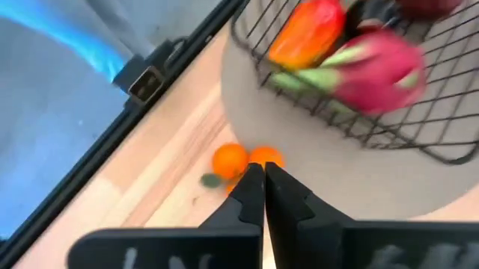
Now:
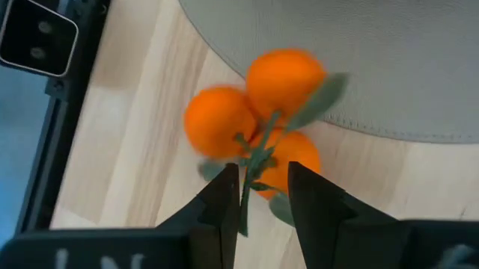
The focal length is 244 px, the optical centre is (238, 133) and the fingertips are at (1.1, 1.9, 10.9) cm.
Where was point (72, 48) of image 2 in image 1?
[155, 91]
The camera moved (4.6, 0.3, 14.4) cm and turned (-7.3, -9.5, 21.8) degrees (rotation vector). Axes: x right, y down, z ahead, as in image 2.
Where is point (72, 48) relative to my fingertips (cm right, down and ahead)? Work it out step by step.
Match in image 1: (155, 91)
Lens distortion: small
Without the rotation = (155, 91) rotated by (7.3, 9.5, -21.8) degrees = (181, 88)
Shift in x = 181 - 72 = 109 px
Pixels from centre = 181 - 238 = -57 px
Depth = (focal length × move right - pixels from centre × move ahead) / shift = (244 × 4.6 - (-57) × 14.4) / 109 = (1122.4 - (-820.8)) / 109 = 1943.2 / 109 = 17.8 cm
Right of the camera ≈ -12.3 cm
Down from the camera ≈ -6.3 cm
From the fingertips = (right, down, depth) - fingertips = (-12.3, -6.3, 17.8) - (1.1, 1.9, 10.9) = (-13.4, -8.2, 6.9) cm
Between the fingers? no
